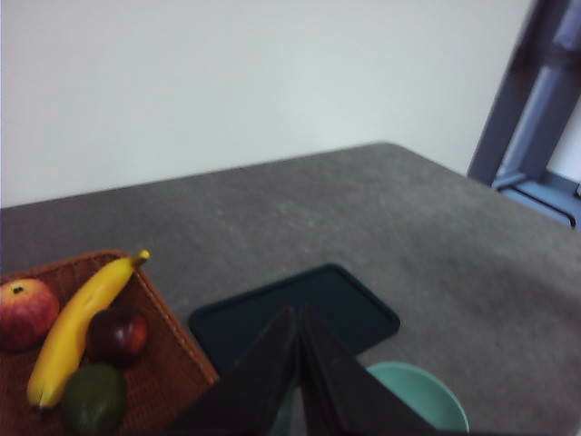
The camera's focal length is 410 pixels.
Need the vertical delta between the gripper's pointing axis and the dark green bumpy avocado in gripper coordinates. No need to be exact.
Down 22 centimetres
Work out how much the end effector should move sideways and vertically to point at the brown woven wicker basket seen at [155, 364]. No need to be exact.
Left 16 centimetres, down 24 centimetres
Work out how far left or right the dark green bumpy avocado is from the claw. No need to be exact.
Left 19 centimetres
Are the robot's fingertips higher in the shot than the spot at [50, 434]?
Yes
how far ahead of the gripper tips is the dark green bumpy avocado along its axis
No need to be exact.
About 19 centimetres
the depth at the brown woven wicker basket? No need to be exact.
About 46 centimetres
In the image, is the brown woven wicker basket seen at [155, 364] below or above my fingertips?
Below
